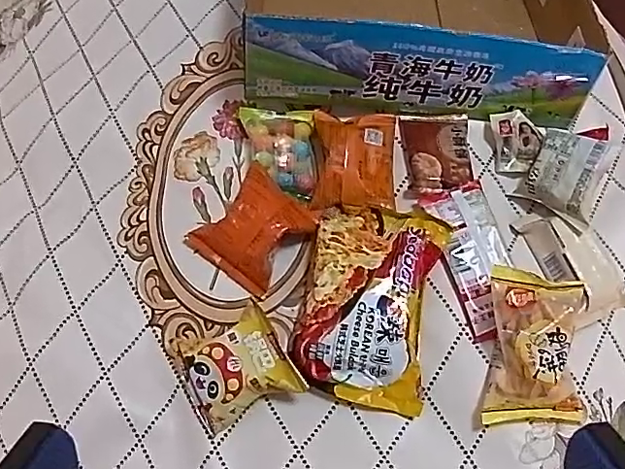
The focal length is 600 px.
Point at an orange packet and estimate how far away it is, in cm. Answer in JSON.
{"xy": [249, 232], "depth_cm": 47.8}
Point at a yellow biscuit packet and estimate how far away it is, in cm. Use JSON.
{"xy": [530, 362], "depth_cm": 42.2}
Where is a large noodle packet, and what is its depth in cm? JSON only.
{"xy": [368, 311], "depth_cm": 44.9}
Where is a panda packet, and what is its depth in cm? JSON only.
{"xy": [234, 370], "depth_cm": 42.9}
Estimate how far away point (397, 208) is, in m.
0.52
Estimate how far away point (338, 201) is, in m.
0.51
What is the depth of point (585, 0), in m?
0.51
